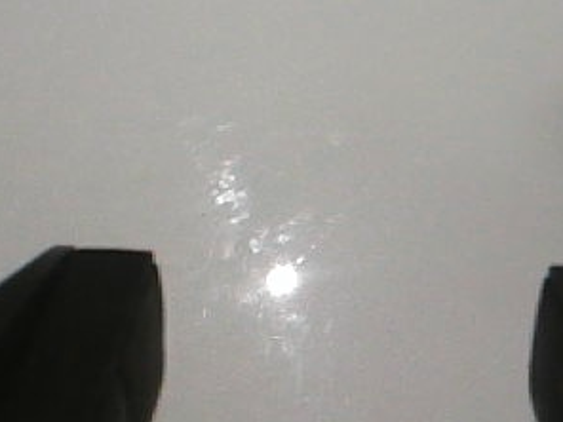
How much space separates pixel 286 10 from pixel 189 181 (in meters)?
0.143

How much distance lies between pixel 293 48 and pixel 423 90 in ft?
0.293

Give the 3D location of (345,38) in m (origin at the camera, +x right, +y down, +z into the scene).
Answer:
(0.040, -0.109, 0.583)

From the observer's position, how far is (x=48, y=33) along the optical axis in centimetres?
62.1

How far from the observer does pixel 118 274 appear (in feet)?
0.365

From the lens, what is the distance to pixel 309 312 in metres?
0.484

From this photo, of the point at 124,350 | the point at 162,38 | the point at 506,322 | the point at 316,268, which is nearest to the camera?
the point at 124,350

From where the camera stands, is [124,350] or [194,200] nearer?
[124,350]

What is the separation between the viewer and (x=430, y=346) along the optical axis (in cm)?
46.4

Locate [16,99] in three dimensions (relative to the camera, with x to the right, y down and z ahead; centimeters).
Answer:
(-16.4, -7.0, 59.2)

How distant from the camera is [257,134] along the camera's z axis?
0.550m

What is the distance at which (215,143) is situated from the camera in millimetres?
551

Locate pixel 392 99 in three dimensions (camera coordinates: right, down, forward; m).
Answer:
(0.066, -0.066, 0.550)

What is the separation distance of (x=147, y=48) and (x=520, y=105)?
239mm

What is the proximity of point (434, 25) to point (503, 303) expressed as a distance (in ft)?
0.646

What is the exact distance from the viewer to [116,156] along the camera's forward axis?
1.825 feet

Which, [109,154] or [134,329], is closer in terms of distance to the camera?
[134,329]

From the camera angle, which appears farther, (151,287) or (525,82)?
(525,82)

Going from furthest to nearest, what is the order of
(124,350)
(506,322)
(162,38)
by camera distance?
(162,38) > (506,322) > (124,350)

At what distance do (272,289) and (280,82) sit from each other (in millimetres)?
142

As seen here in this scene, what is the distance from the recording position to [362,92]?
55.7 centimetres

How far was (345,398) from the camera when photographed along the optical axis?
0.457 metres
